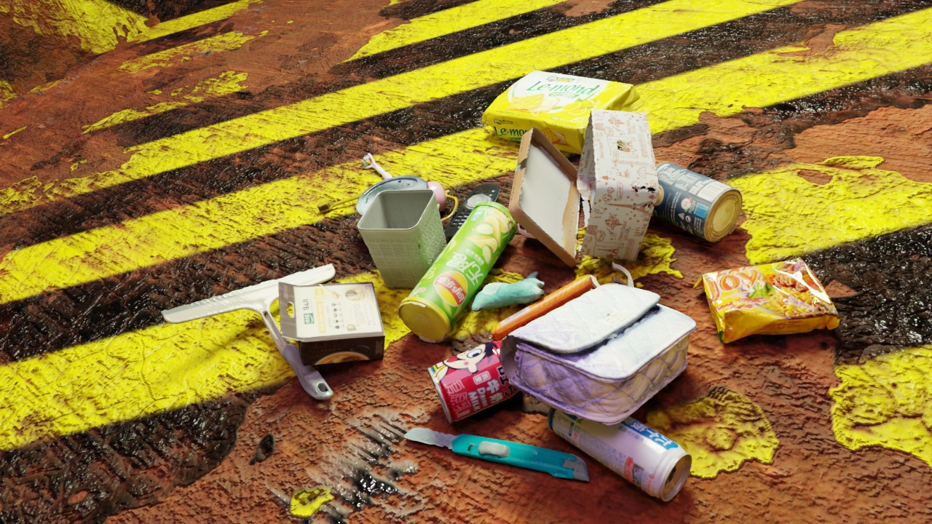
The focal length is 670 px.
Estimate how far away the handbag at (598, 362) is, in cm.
68.7
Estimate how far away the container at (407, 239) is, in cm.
92.5
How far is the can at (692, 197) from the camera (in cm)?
88.1
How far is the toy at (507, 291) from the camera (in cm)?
85.8
